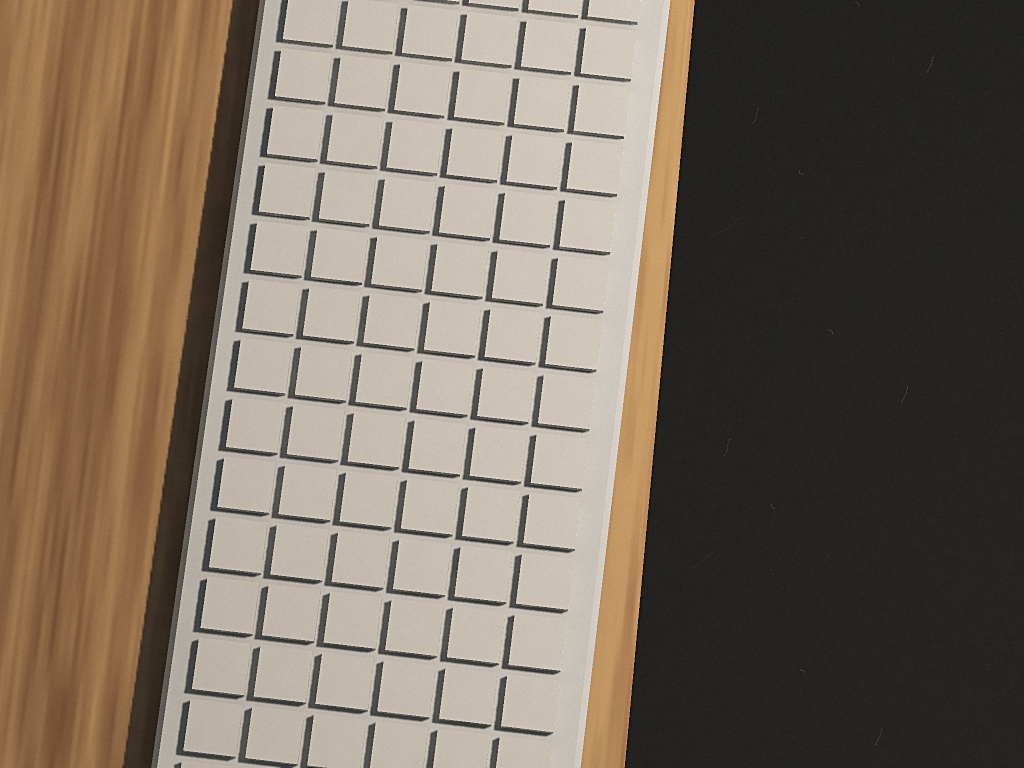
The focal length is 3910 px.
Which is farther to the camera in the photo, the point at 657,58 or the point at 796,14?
the point at 796,14

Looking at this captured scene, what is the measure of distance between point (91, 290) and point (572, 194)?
155 millimetres

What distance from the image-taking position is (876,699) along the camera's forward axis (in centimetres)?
203.8

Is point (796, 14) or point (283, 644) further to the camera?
point (796, 14)

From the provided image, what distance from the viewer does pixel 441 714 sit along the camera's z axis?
118.9 cm

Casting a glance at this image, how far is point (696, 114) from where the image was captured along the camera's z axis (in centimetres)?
210.8

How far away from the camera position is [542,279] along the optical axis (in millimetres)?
1220

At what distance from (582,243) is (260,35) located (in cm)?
12.3

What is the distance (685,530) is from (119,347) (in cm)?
85.7

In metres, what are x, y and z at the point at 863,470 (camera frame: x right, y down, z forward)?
(0.186, 0.046, 2.065)

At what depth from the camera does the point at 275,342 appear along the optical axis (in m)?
1.22

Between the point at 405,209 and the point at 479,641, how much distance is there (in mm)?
139

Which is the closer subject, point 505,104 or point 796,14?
point 505,104

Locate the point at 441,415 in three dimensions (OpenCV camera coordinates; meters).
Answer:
(-0.022, 0.010, 1.213)

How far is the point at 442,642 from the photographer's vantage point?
1197 mm

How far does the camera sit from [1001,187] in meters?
2.10

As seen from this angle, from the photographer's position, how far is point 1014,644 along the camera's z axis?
204.4 centimetres

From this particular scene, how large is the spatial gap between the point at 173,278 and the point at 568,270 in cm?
12.6

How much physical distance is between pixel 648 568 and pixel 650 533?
19mm

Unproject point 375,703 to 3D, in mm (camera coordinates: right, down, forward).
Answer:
(-42, 98, 1193)

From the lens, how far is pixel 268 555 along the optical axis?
3.949ft
